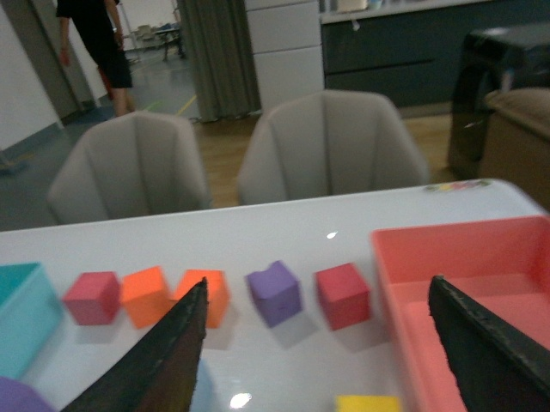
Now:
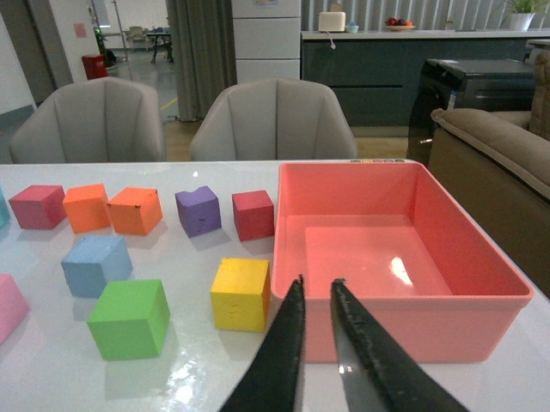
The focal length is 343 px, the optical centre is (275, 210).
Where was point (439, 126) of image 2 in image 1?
[495, 112]
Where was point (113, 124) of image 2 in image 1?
[149, 163]
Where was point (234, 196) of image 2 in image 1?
[317, 275]
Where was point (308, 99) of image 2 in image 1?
[361, 114]
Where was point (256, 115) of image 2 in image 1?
[303, 137]
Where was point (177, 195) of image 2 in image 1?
[249, 278]
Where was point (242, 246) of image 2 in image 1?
[335, 338]
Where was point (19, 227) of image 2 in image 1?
[75, 324]
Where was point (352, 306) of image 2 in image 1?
on the gripper
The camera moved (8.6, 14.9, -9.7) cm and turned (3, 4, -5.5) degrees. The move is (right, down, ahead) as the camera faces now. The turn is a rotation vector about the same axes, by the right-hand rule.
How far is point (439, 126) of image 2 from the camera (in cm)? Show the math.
In image 1: (495, 112)
Lens distortion: small
With the camera's turn undone = (495, 112) rotated by (-3, -4, 5.5) degrees = (467, 154)
Parallax in x = 467 − 439 = 28 px
Pixels from centre = 467 − 275 = 192 px
Depth = (focal length × move right − pixels from centre × move ahead) / parallax = (343 × 8.6 − 192 × (-9.7)) / 28 = (2949.8 − (-1862.4)) / 28 = 4812.2 / 28 = 171.9 cm
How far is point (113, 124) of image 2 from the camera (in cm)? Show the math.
In image 1: (149, 163)
Lens distortion: small
With the camera's turn undone = (149, 163) rotated by (-3, -4, 5.5) degrees = (126, 167)
Parallax in y = 167 − 124 = 43 px
Pixels from centre = 167 − 210 = -43 px
Depth = (focal length × move down − pixels from centre × move ahead) / parallax = (343 × 14.9 − (-43) × (-9.7)) / 43 = (5110.7 − 417.1) / 43 = 4693.6 / 43 = 109.2 cm
